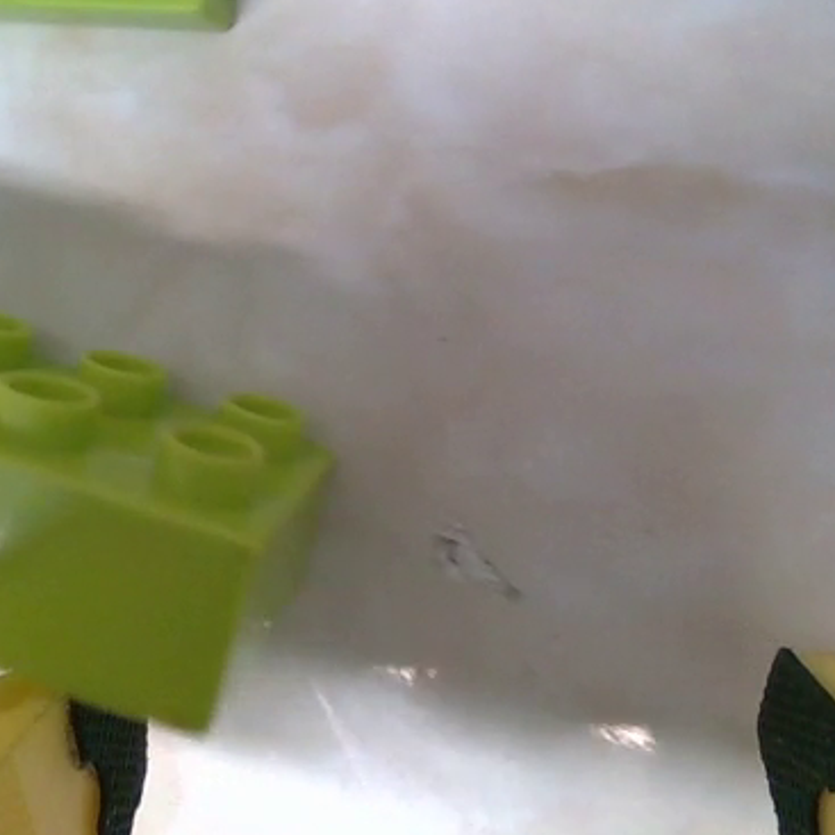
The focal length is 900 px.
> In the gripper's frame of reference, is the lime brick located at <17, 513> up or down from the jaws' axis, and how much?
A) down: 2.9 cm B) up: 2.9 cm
B
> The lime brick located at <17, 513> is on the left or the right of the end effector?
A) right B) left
B
